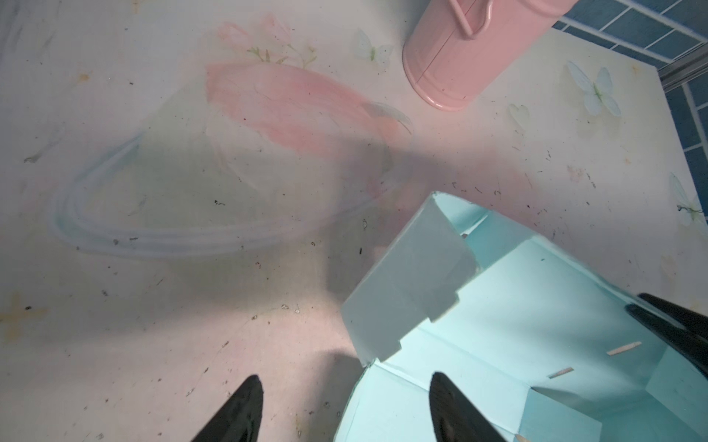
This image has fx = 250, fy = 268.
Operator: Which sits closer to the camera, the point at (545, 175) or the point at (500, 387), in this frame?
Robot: the point at (500, 387)
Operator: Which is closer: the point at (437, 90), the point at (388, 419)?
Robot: the point at (388, 419)
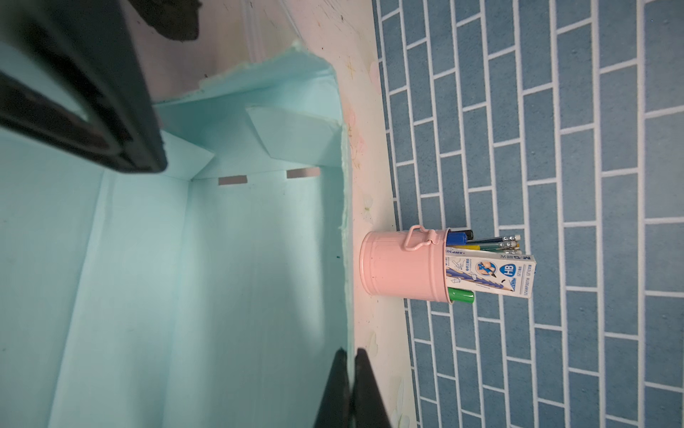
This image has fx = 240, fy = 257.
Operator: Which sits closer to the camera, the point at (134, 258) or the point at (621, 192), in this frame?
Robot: the point at (134, 258)
